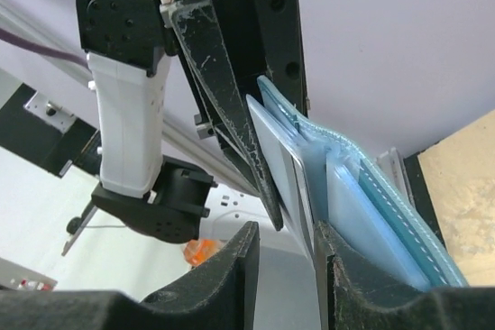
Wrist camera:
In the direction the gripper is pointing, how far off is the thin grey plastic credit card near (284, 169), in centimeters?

1.8 centimeters

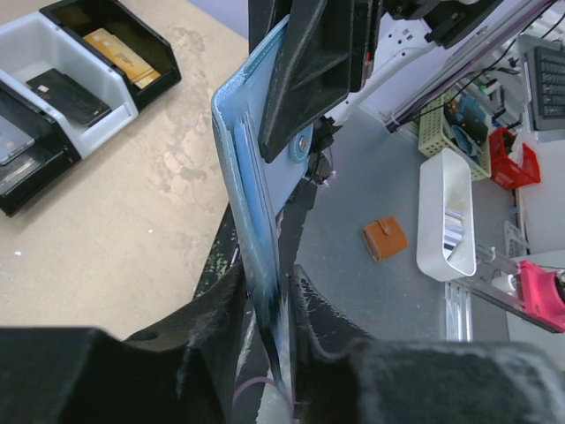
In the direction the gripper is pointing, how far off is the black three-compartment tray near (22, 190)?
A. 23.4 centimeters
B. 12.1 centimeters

A

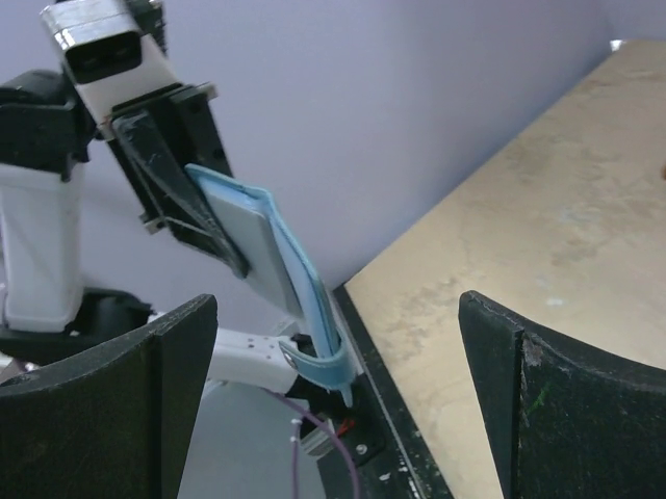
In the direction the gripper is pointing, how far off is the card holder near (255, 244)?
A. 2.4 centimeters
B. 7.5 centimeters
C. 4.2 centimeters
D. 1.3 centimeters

B

